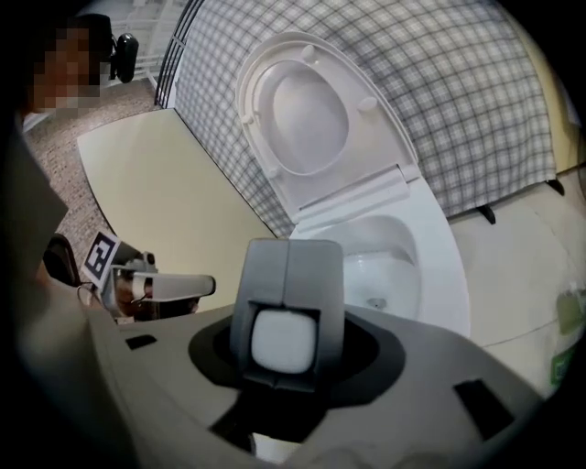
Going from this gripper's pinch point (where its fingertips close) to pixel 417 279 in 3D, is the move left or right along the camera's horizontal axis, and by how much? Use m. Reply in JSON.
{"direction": "right", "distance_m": 0.255}

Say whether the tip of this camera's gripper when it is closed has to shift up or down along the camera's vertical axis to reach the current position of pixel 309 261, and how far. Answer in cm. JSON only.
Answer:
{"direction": "up", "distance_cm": 3.9}

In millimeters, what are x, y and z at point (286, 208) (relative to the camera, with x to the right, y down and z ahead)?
(-28, -83, 448)

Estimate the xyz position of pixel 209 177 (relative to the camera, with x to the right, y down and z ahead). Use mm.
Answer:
(-669, -443, 940)

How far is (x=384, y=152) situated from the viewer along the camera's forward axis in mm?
243

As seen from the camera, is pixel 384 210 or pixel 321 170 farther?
pixel 321 170

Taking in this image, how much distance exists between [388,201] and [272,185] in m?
0.327

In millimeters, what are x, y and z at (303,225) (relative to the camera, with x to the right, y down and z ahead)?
(26, -23, 401)

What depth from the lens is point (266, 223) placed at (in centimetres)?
121.8

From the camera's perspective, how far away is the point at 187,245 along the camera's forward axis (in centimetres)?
75.1

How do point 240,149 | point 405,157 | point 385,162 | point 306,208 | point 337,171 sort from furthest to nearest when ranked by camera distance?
point 240,149
point 306,208
point 337,171
point 385,162
point 405,157

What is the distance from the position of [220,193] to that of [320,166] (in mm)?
913

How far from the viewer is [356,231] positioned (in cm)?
30.6

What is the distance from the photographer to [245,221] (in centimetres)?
110.2

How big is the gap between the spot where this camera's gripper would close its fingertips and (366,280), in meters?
0.332

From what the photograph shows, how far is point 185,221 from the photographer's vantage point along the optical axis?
772 millimetres

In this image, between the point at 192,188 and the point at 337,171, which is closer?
the point at 337,171

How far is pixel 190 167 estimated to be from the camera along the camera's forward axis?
844 millimetres

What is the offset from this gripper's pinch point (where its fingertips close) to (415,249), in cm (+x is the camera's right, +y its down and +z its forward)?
(16.2, -3.2, 3.7)

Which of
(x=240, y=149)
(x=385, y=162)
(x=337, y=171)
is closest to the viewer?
(x=385, y=162)

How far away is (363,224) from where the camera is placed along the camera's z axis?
287 millimetres

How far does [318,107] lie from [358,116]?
132 mm

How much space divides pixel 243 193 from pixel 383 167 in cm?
106.8

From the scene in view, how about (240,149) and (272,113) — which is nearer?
(272,113)

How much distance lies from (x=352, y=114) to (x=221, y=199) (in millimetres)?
1033

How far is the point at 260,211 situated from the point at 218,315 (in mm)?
1122

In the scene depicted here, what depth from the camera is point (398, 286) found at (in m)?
0.274
